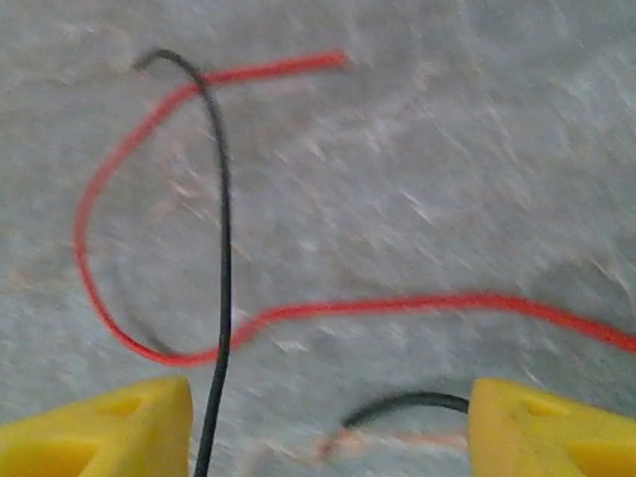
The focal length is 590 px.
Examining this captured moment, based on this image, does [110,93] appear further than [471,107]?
Yes

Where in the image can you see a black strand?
(225, 251)

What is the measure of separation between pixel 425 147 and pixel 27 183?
213 millimetres

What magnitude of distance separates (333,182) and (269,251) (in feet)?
0.11

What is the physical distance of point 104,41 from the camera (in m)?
0.25

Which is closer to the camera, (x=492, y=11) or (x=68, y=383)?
(x=492, y=11)

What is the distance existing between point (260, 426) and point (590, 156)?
4.97 inches

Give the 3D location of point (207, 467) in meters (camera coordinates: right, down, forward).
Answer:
(-0.036, 0.075, 0.201)

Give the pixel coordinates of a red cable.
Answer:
(369, 305)

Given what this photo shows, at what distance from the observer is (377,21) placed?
0.17 meters

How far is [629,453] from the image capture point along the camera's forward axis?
0.07m

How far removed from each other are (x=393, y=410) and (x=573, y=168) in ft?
0.26

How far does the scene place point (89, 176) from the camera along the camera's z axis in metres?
0.25

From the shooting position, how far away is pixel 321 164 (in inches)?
7.00

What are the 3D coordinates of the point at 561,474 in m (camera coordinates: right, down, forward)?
(0.026, 0.025, 0.065)

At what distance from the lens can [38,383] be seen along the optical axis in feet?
0.89

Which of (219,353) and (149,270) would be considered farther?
(149,270)

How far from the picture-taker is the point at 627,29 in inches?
4.99

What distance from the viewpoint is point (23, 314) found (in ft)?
0.93
